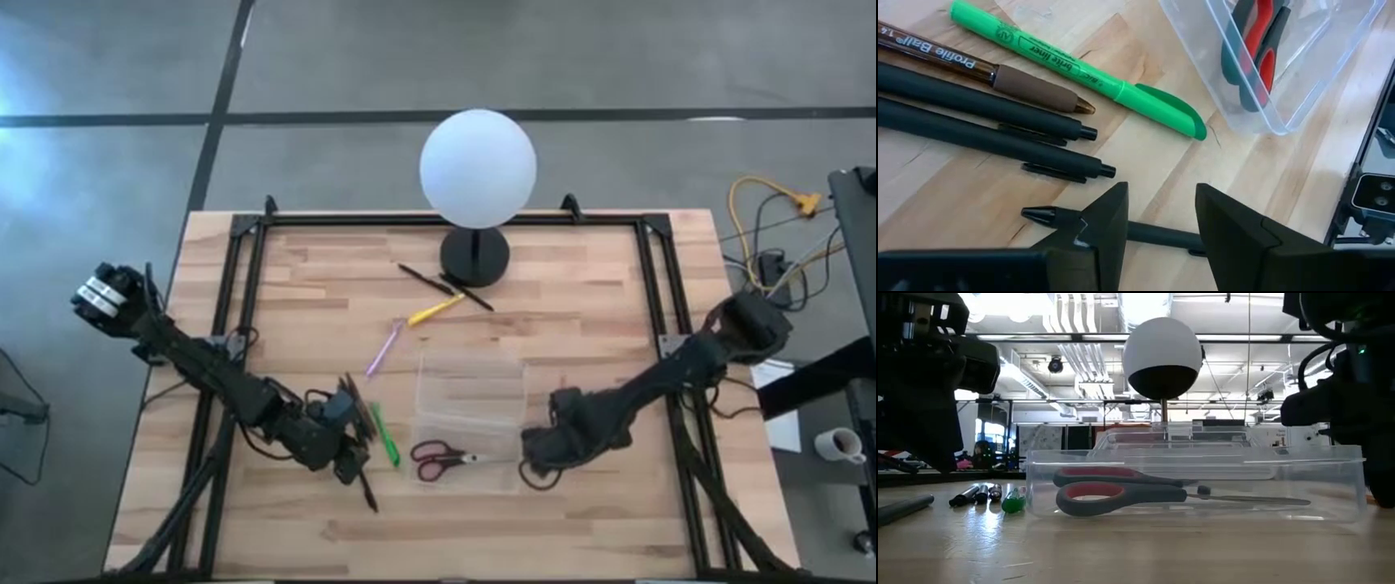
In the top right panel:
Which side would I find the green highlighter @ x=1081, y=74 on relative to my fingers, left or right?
My answer: left.

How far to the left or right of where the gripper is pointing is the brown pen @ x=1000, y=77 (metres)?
0.066 m to the left, roughly.

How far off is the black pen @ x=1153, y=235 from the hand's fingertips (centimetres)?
About 4.9 cm straight-line.

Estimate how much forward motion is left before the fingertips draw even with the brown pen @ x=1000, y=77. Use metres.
The brown pen @ x=1000, y=77: 0.011 m.

